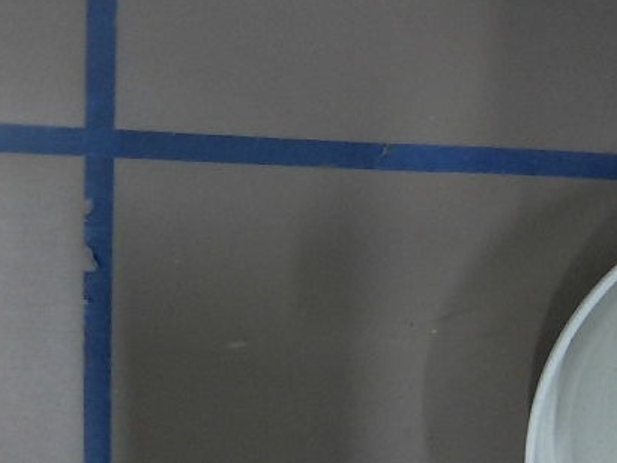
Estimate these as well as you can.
Let me know the depth of the spot at (340, 194). (Unit: millimeters) 233 mm
Depth to the spot at (265, 312), please. (Unit: millimeters) 240 mm
Tell me the distance between the spot at (417, 197) and the spot at (18, 442). (Unit: millimeters) 159 mm
Estimate the distance from the camera to the spot at (42, 30). (Unit: millimeters) 221 mm
depth of the spot at (469, 460)
(Unit: millimeters) 252 mm
What depth would a depth sensor at the camera report for the spot at (417, 197) (millimeters)? 234 mm
Let me check the distance from the spot at (469, 460) to the spot at (340, 194). (Unit: millimeters) 110 mm
100 mm — is the spot at (423, 285) closer than that to the camera? True or false? false
